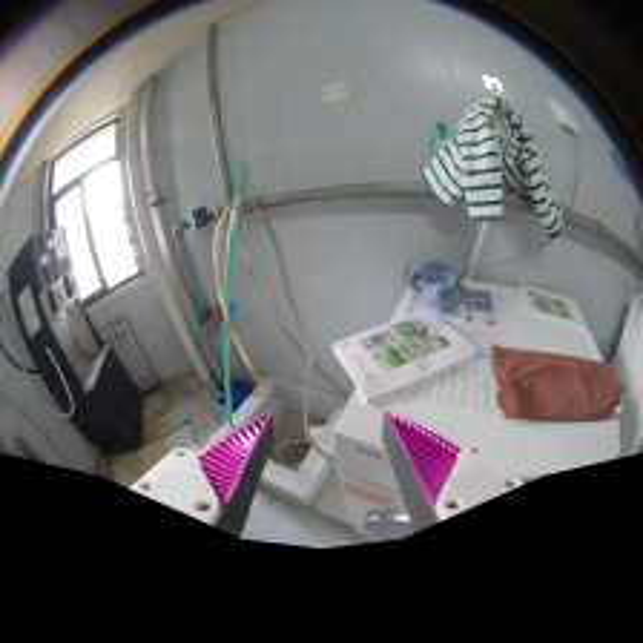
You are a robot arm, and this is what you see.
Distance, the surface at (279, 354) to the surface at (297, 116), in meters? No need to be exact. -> About 1.16 m.
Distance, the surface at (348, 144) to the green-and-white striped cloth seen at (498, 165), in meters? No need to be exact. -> About 0.49 m.
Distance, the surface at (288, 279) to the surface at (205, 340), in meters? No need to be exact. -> About 0.93 m.
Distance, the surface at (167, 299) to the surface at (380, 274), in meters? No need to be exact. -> About 1.46 m.
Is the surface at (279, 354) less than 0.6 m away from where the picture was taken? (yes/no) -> No.
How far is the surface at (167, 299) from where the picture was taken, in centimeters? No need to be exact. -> Estimated at 153 cm.
